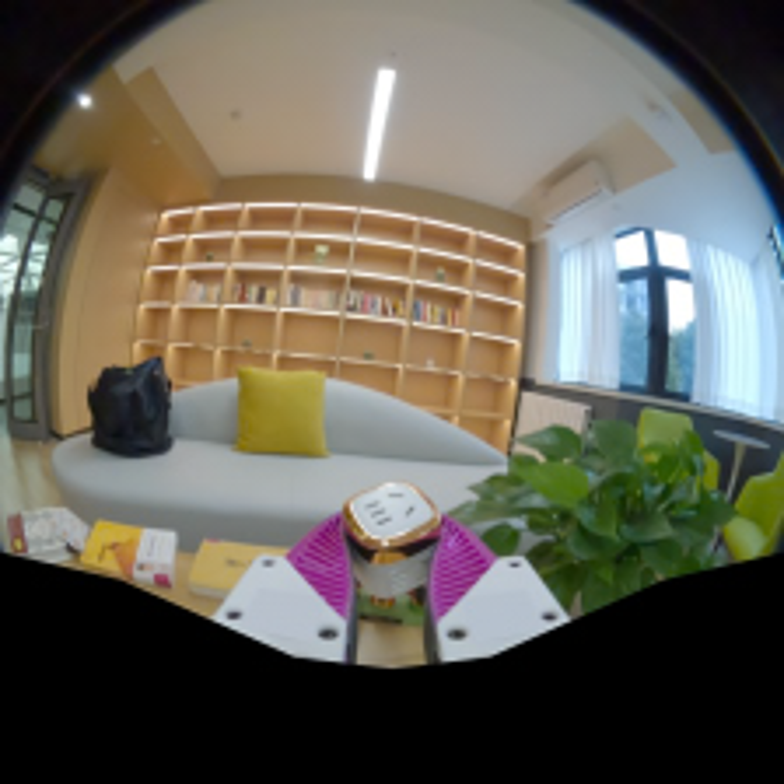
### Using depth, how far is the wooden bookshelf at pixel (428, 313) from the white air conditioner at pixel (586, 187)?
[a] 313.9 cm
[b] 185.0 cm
b

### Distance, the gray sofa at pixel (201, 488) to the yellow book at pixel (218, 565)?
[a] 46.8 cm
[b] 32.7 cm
a

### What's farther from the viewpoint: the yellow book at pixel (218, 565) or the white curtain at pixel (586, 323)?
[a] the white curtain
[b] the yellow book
a

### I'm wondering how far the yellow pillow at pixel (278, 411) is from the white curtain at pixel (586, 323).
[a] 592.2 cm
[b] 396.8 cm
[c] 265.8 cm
c

